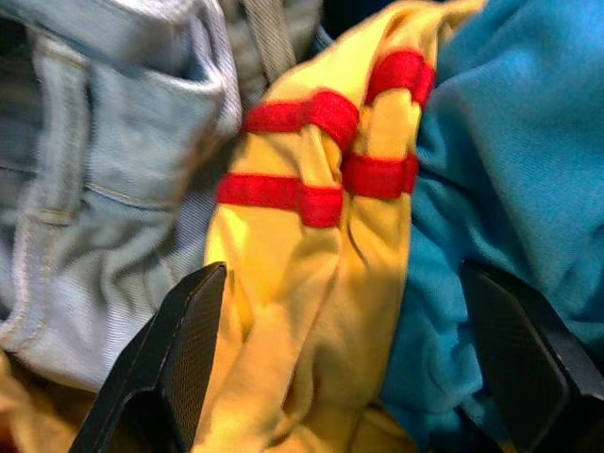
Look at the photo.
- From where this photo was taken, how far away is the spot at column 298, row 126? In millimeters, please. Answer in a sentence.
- The range from the camera to the spot at column 298, row 126 is 115 millimeters.
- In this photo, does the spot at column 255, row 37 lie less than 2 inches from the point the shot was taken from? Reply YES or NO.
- NO
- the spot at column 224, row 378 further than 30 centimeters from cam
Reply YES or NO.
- NO
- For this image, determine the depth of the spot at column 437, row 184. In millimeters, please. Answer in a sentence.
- Seen from the camera, the spot at column 437, row 184 lies at a depth of 109 millimeters.
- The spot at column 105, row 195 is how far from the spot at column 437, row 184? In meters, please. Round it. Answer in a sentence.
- Between the spot at column 437, row 184 and the spot at column 105, row 195, the distance is 0.10 meters.
